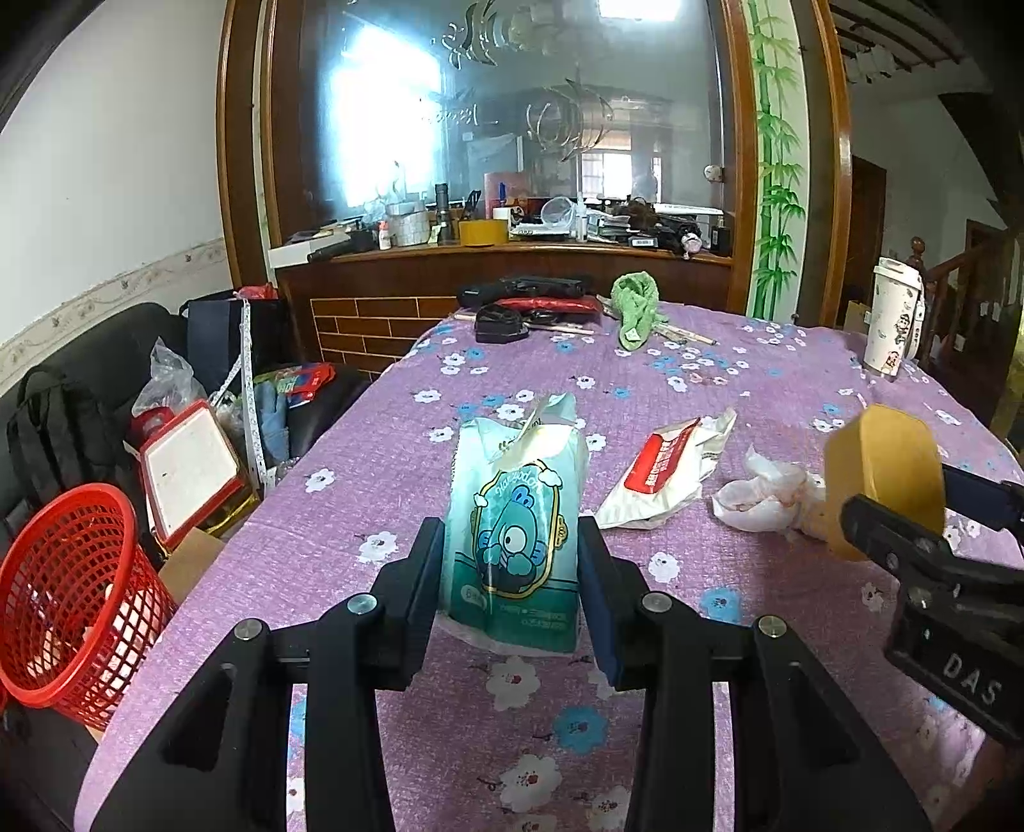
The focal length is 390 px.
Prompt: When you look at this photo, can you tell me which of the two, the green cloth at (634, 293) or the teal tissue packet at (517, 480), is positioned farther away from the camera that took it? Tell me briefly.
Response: The green cloth.

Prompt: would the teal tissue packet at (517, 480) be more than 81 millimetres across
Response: No.

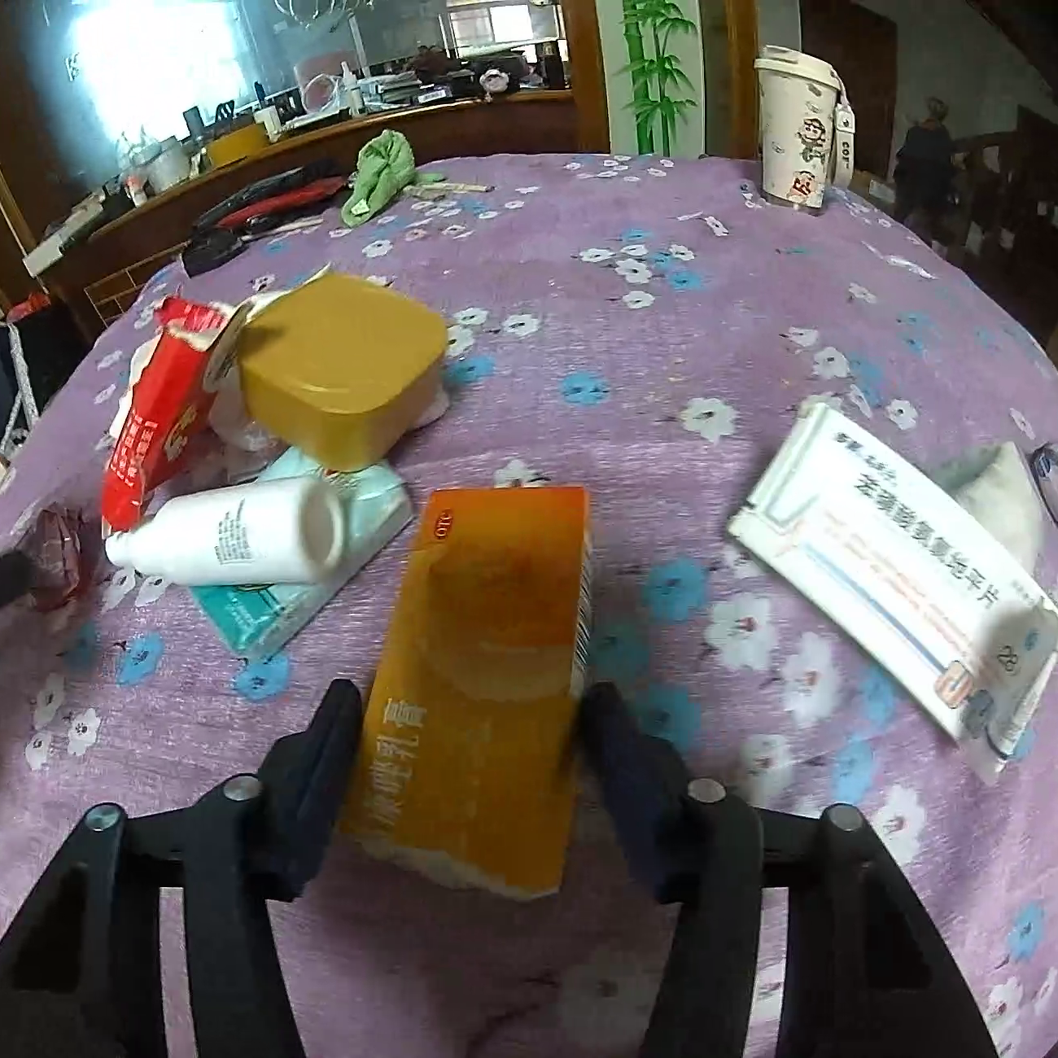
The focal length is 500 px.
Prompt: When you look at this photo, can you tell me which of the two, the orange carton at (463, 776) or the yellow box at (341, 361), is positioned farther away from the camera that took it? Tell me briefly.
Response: The yellow box.

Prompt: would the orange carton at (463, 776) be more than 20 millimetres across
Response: Yes.

